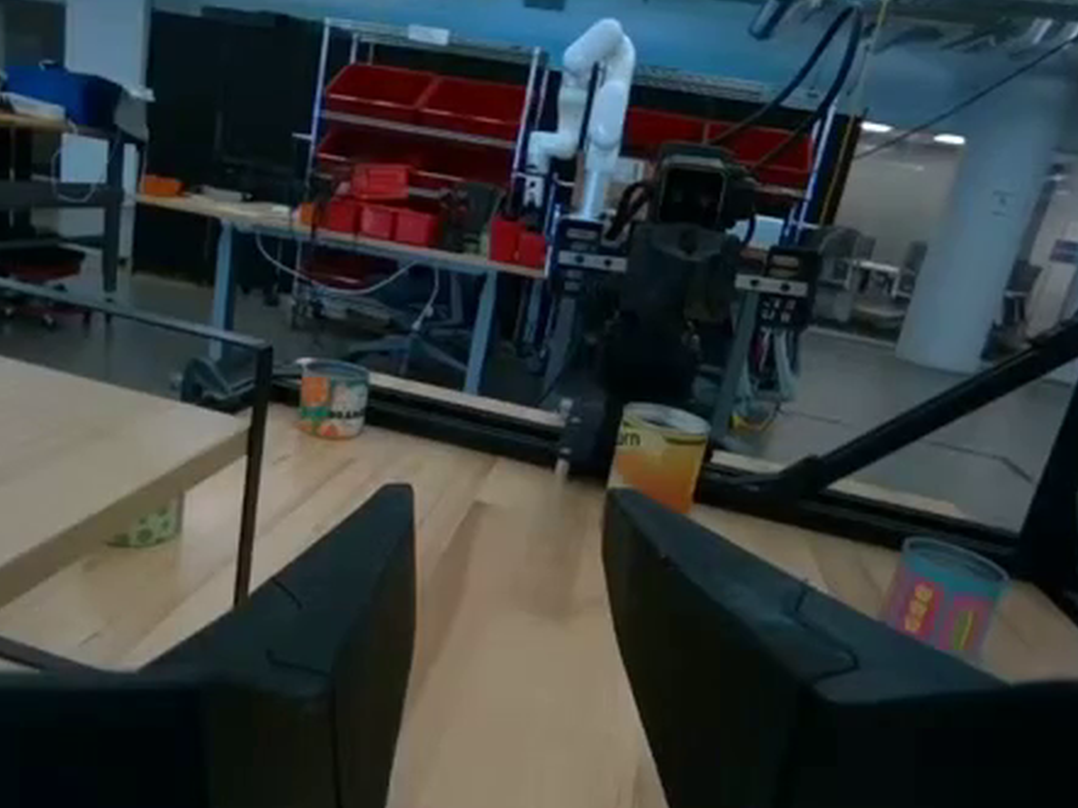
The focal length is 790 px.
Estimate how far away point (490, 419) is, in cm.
81.8
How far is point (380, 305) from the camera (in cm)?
390.2
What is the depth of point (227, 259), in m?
3.79
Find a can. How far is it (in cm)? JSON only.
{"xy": [660, 439], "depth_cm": 58.2}
